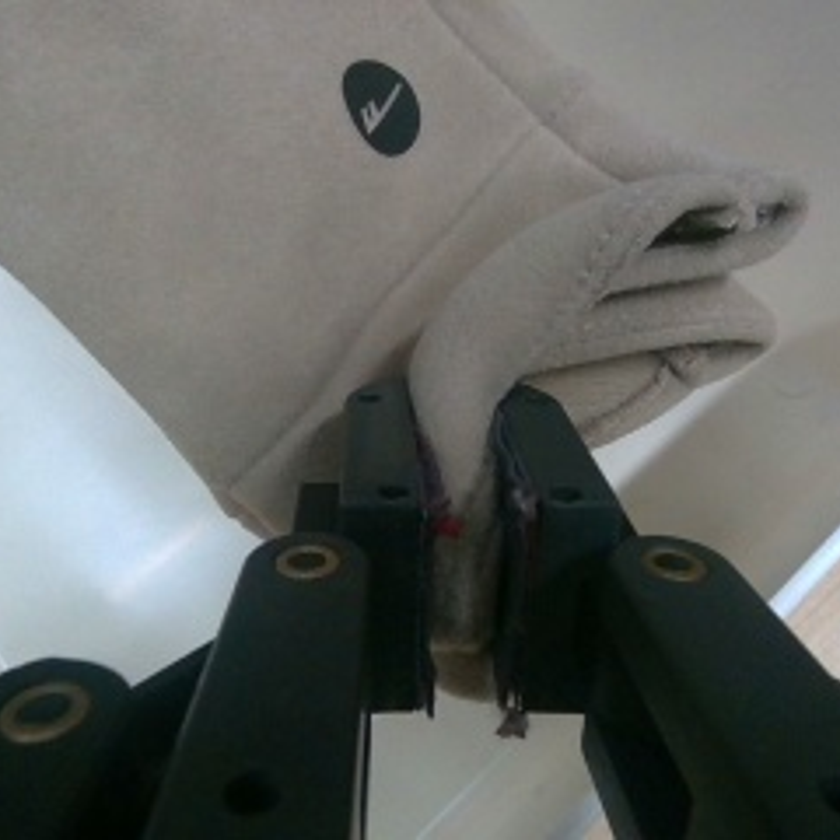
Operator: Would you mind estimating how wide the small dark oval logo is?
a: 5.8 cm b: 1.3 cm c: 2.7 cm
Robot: b
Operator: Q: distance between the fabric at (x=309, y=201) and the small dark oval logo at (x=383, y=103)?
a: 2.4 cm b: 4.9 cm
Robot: a
